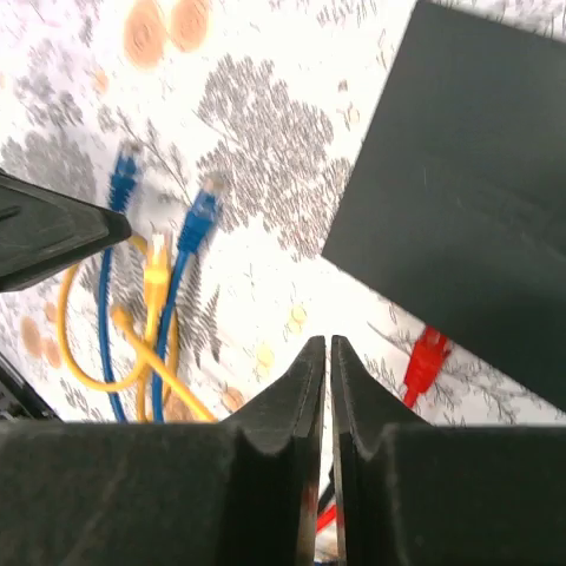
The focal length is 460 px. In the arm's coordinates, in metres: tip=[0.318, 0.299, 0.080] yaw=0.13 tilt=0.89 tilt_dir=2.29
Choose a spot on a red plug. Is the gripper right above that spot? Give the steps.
Red plug: at (432, 350)
Spot straight below the gripper: (412, 312)
Error right in the picture ~ 0.016 m
Error up in the picture ~ -0.010 m
Picture right, in the arm's axes = (cos(yaw), sin(yaw)) = (cos(0.13), sin(0.13)) = (0.992, 0.130)
Picture up, in the arm's axes = (-sin(yaw), cos(yaw)) = (-0.130, 0.992)
Move = error right * picture right + error up * picture up = 0.016 * (0.992, 0.130) + (-0.010) * (-0.130, 0.992) = (0.017, -0.008) m
New position = tip + move = (0.318, 0.299) + (0.017, -0.008) = (0.335, 0.291) m
Length of the move = sqrt(0.017**2 + (-0.008)**2) = 0.019 m
Lined up (within 0.02 m)? 0.019 < 0.02, so yes
